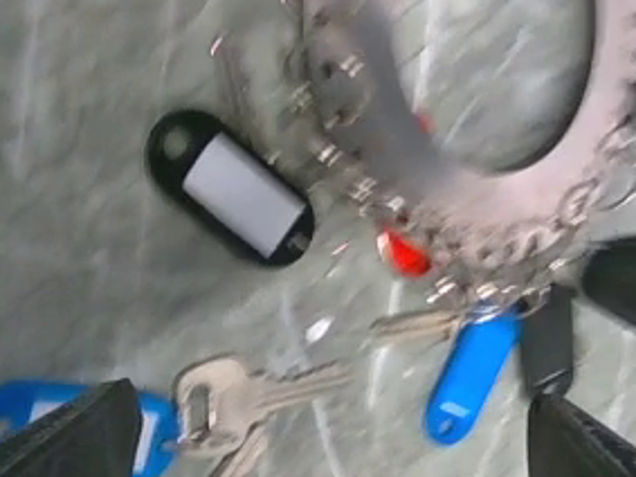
1. Is it true that the blue key @ (484, 349) is anywhere but the right half of the image?
No.
2. Suppose a depth sensor read the blue-tagged key @ (14, 406) as exactly as far away as the blue key @ (484, 349), and the reading for the blue key @ (484, 349) was accurate. Was the reading for the blue-tagged key @ (14, 406) too high or too low?
Too high.
3. Which side of the blue-tagged key @ (14, 406) is the midpoint between the black-tagged key @ (203, 165) and the blue-tagged key @ (14, 406), right or left?
Right.
4. A gripper starting at the camera moves straight at a fixed speed. Which of the blue-tagged key @ (14, 406) or the blue key @ (484, 349) takes less time to reach?
The blue-tagged key.
5. Suppose the photo is turned upside down. Does the blue key @ (484, 349) end up nearer the bottom than the black-tagged key @ (203, 165)?
No.
6. Were the wrist camera rolled upside down about its lens axis, would the black-tagged key @ (203, 165) show up to the right or left of the blue key @ (484, 349)?
Right.
